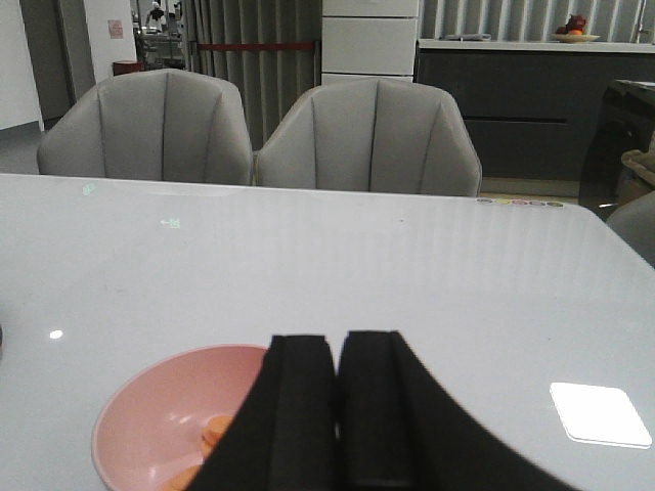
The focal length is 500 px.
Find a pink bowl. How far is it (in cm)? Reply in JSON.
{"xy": [148, 427], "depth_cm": 36.3}
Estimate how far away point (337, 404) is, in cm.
9.6
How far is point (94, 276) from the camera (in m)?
0.605
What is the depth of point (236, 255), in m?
0.663
